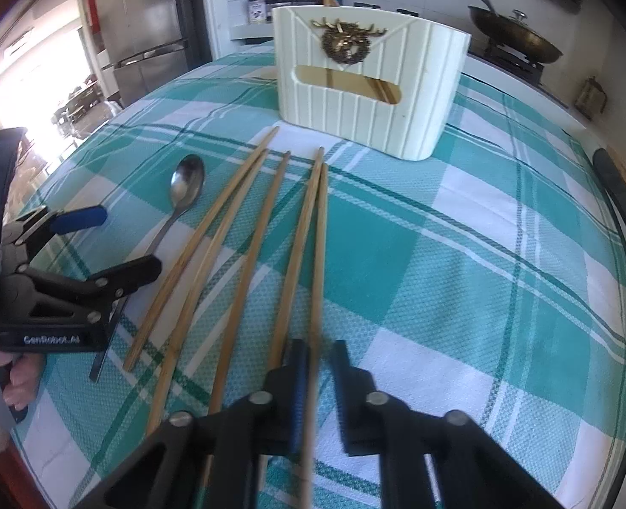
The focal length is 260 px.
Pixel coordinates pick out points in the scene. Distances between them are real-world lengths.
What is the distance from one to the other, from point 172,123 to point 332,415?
347mm

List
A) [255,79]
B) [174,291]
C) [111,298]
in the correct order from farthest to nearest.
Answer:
1. [255,79]
2. [174,291]
3. [111,298]

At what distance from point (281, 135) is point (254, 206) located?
0.096m

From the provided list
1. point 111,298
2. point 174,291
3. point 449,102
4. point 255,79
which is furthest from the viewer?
point 255,79

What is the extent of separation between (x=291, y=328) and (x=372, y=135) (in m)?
0.170

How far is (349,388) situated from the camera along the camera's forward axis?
0.080 metres

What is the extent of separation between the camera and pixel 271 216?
0.169m

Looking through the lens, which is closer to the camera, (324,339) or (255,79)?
(324,339)

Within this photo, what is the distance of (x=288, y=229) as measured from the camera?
0.163 m

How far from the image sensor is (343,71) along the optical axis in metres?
0.170

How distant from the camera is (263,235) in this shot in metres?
0.160

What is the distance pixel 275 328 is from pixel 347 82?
0.197 metres

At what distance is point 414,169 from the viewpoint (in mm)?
200

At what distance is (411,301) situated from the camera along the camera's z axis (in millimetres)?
137

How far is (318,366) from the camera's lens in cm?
11.8

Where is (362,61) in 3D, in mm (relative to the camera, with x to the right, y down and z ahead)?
(35, -144, 152)

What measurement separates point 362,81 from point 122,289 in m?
0.228

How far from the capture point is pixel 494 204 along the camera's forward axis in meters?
0.181

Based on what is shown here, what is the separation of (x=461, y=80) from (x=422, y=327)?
53.6cm

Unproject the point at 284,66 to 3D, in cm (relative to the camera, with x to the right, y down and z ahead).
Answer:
(-2.6, -16.9, 18.9)

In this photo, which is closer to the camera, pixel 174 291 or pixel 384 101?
pixel 174 291

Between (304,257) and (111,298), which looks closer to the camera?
(111,298)

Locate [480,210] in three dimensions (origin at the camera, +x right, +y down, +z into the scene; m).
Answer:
(0.133, -0.039, 0.177)
